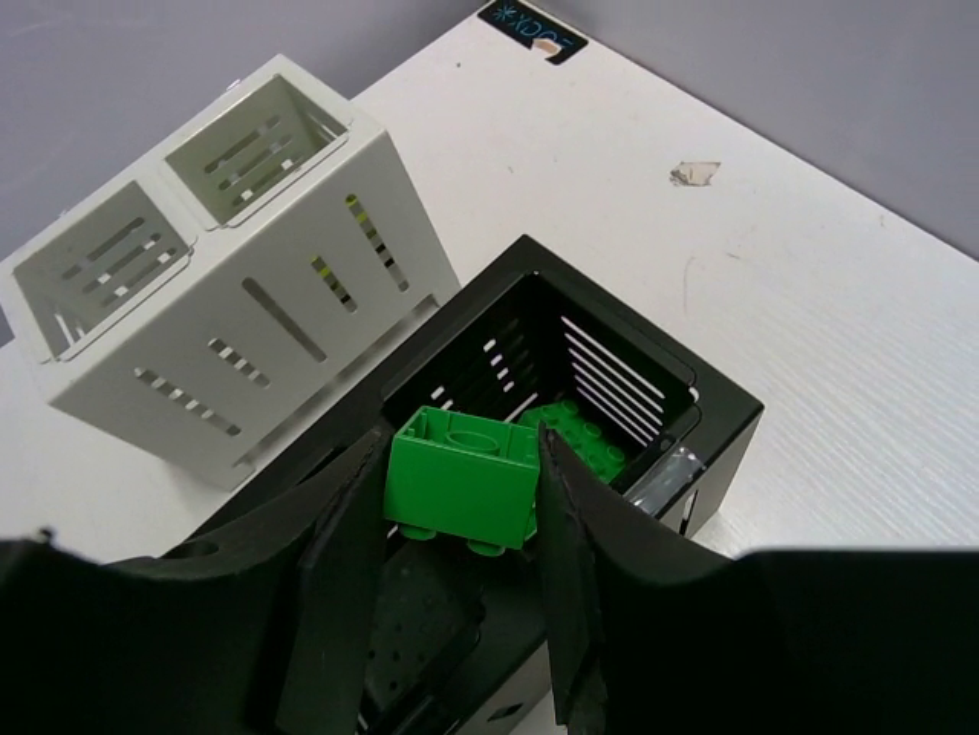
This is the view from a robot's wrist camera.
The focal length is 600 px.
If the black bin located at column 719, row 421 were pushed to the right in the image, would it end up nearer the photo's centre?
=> no
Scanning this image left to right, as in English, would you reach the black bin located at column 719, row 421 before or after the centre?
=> after
